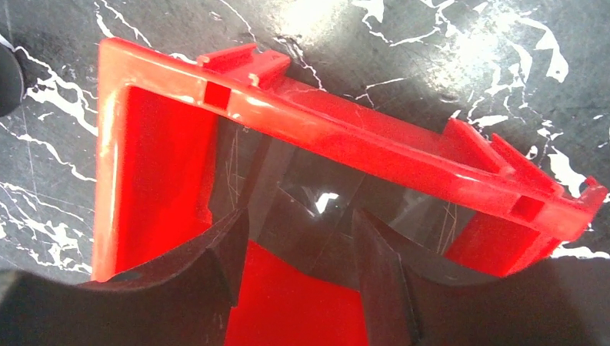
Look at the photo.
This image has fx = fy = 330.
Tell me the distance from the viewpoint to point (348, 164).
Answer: approximately 9.3 cm
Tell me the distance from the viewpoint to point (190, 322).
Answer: approximately 7.2 cm
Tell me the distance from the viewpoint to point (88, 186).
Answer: approximately 20.9 cm
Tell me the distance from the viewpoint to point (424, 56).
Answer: approximately 14.9 cm
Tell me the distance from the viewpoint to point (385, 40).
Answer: approximately 14.9 cm
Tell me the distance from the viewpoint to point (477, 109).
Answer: approximately 15.5 cm
